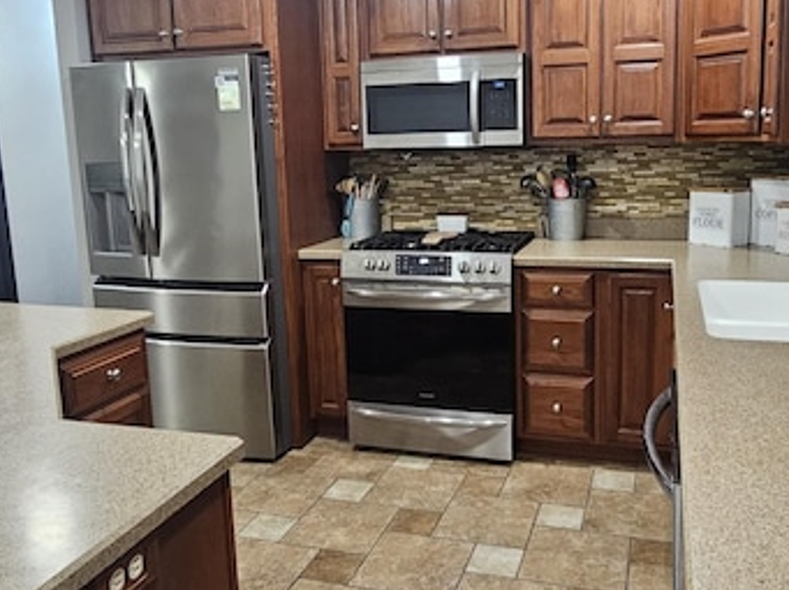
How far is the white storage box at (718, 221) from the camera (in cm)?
302.0
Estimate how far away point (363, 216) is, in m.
3.475
